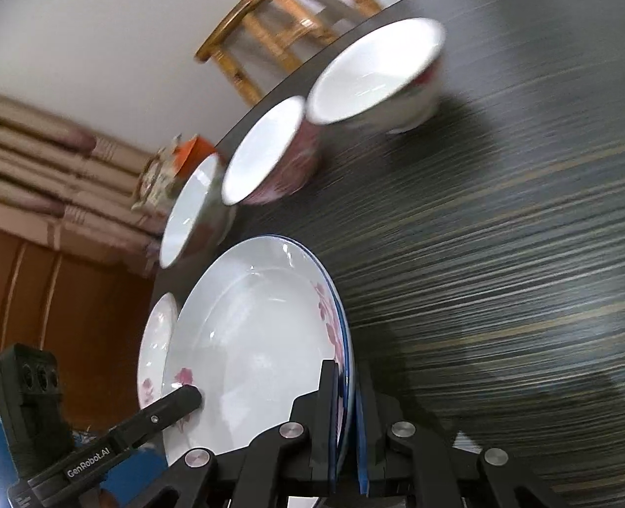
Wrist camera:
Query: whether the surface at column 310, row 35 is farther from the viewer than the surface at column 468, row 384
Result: Yes
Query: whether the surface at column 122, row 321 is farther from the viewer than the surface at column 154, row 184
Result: Yes
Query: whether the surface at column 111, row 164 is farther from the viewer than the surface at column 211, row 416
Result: Yes
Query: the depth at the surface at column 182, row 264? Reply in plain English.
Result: 48.4 centimeters from the camera.
